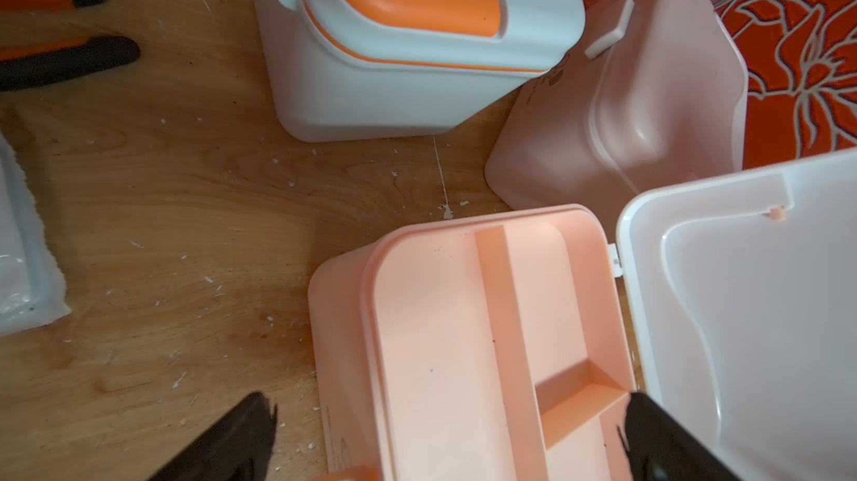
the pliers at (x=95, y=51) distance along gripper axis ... 14.3 cm
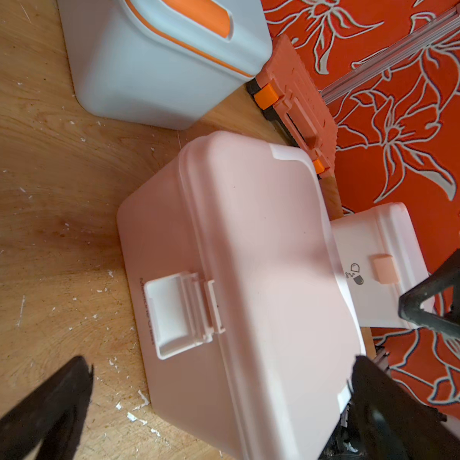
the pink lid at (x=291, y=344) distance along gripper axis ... 5.3 cm
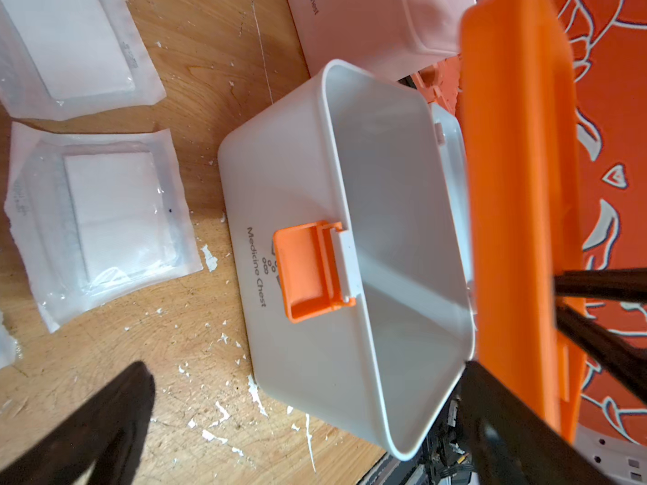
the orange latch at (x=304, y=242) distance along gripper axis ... 7.4 cm
